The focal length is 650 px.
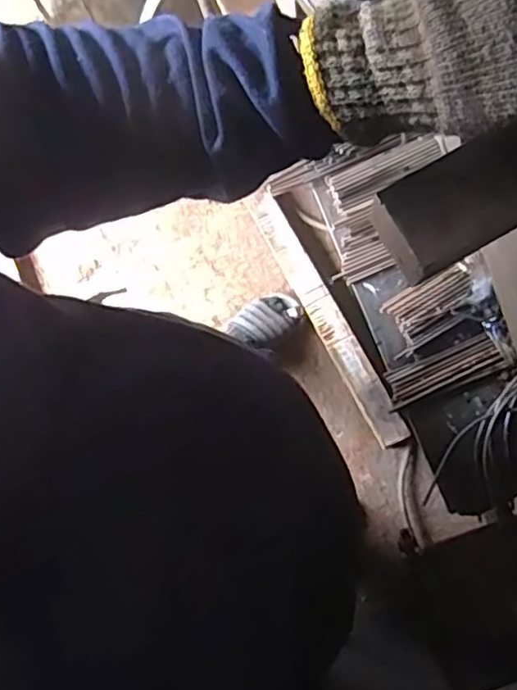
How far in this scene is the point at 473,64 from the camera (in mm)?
245

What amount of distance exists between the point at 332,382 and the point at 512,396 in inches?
19.74

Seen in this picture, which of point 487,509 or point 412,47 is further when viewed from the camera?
point 487,509

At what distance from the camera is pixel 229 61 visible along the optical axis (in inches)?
10.92

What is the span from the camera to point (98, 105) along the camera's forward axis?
0.288 metres

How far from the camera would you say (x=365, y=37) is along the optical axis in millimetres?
267

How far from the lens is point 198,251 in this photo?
1.390m

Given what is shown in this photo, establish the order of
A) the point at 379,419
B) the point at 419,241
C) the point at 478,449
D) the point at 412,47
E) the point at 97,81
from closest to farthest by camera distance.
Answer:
the point at 412,47 → the point at 97,81 → the point at 419,241 → the point at 478,449 → the point at 379,419

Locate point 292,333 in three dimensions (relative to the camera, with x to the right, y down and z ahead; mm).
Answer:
(72, -25, 1323)

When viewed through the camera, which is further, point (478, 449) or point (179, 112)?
point (478, 449)

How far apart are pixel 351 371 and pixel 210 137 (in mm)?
1014

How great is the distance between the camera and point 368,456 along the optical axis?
1.312 meters

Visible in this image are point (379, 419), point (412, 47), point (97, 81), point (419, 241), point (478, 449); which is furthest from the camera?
point (379, 419)

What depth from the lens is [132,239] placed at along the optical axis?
1381 millimetres

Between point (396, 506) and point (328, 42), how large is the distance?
1.148 meters

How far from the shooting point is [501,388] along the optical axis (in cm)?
90.1

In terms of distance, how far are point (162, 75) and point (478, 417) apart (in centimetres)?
74.1

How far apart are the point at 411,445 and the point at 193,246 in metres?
0.605

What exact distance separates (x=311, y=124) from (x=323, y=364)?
106.1 centimetres

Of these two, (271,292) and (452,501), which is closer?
(452,501)

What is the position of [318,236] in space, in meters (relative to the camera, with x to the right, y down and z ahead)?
(0.127, -0.229, 1.353)

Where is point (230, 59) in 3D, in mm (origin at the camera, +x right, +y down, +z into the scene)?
(-12, -125, 278)

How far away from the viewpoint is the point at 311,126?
296 mm
